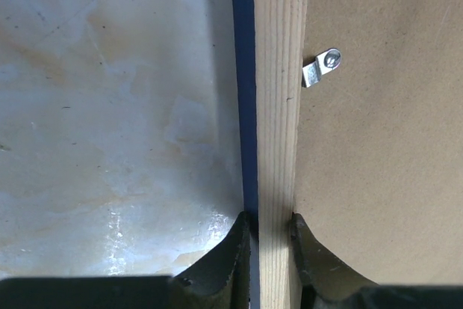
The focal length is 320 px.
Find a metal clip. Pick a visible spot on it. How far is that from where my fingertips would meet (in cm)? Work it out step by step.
Where the fingertips would meet: pixel (272, 221), depth ≈ 14.9 cm
Metal clip: pixel (326, 61), depth ≈ 11.6 cm
Forward = object depth - fingertip depth = 11.6 - 14.9 = -3.3 cm
Right of the fingertips ≈ 2.0 cm
Down from the fingertips ≈ -6.2 cm
Distance = √(forward² + right² + down²) = √((-3.3)² + 2.0² + (-6.2)²) = 7.3 cm
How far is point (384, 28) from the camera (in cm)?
11.8
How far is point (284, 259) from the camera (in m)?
0.160
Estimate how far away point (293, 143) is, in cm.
12.4
